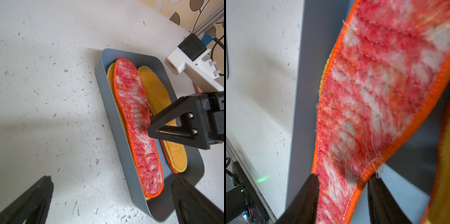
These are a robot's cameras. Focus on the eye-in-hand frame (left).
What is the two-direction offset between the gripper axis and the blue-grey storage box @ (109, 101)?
0.6cm to the left and 0.7cm up, then it's aligned.
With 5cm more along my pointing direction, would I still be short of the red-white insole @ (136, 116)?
yes
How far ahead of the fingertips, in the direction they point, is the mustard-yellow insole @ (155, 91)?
Roughly 21.0cm ahead of the tips.
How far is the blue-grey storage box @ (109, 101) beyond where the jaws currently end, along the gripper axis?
13.2cm.
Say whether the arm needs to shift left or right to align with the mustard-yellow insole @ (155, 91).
Right for the mustard-yellow insole @ (155, 91).
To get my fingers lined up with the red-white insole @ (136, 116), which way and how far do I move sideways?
Something like 3.8cm to the right.
